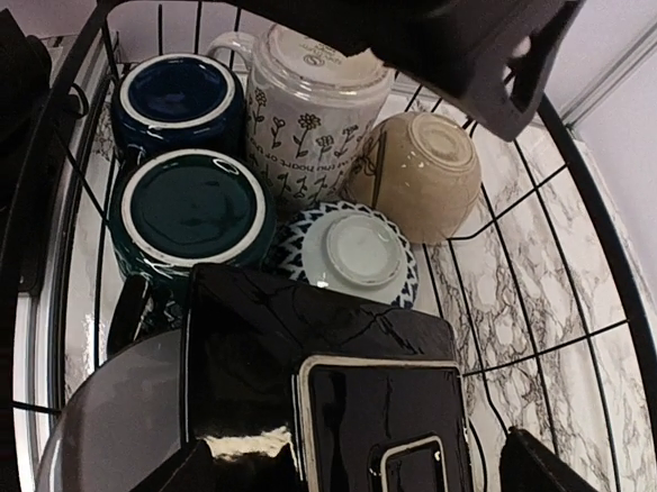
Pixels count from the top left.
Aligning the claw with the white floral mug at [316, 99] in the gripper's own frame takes 0.02 meters left and 0.08 meters up.
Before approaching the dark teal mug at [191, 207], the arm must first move 0.07 meters left and 0.04 meters up.
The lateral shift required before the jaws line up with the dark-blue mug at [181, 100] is 0.10 meters left.
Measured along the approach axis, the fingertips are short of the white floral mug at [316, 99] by 0.15 meters.
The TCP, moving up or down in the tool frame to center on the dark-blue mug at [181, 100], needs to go 0.09 meters up.
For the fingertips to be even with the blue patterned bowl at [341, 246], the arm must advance 0.15 meters.
